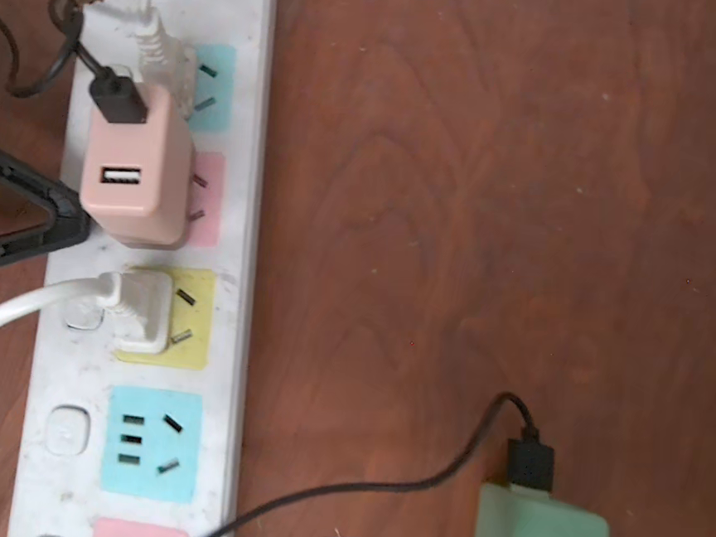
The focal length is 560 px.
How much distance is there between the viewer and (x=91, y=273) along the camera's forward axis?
0.626 feet

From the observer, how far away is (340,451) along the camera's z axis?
21.5 centimetres

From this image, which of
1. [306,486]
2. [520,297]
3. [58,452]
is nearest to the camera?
[58,452]

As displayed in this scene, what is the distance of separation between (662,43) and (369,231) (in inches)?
5.20

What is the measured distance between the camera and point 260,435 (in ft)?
0.699

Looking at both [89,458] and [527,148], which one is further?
[527,148]

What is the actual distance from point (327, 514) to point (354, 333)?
0.063 meters

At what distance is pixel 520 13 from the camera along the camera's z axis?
254 mm

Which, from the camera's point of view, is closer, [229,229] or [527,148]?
[229,229]

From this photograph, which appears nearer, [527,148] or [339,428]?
[339,428]

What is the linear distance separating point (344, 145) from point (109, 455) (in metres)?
0.146

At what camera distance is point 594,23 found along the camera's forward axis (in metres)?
0.256

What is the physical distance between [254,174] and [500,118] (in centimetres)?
10.3

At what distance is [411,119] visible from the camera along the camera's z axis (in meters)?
0.242

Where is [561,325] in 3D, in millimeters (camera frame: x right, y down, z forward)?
(70, 20, 232)

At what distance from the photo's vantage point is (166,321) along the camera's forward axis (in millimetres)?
184

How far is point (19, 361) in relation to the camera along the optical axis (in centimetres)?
20.8

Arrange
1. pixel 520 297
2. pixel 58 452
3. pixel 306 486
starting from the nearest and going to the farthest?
pixel 58 452
pixel 306 486
pixel 520 297

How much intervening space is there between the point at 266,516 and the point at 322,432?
0.119 ft

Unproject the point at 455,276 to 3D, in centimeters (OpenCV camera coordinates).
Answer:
(3.4, 0.3, 23.2)

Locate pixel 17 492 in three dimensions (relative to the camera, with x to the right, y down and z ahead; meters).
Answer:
(-0.118, 0.074, 0.172)

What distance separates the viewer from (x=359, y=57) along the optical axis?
9.65 inches

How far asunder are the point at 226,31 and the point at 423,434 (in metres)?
0.161
